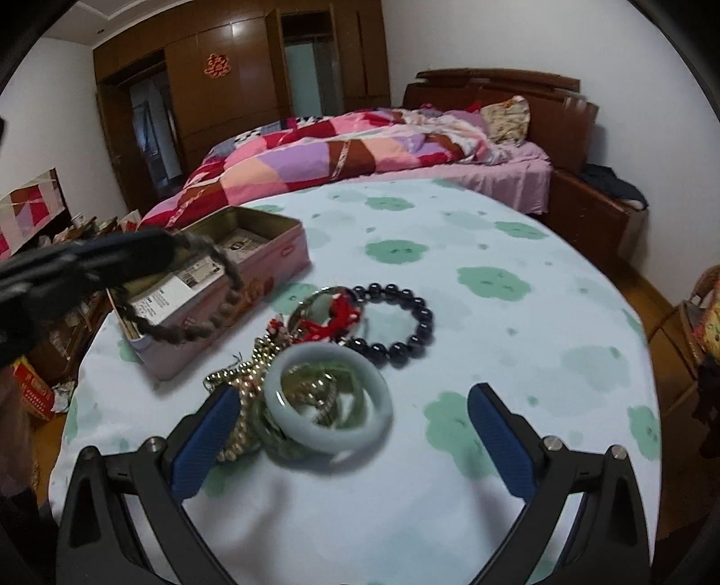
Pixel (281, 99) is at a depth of 2.382 m.
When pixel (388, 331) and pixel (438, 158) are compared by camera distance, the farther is pixel (438, 158).
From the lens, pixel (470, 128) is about 1.095 m away.
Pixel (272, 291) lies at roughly 0.257 m from the camera.
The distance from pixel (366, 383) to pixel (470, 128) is 1.464 m.
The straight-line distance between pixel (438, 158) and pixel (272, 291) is 1.072 m.
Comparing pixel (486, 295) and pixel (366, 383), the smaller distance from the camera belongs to pixel (366, 383).
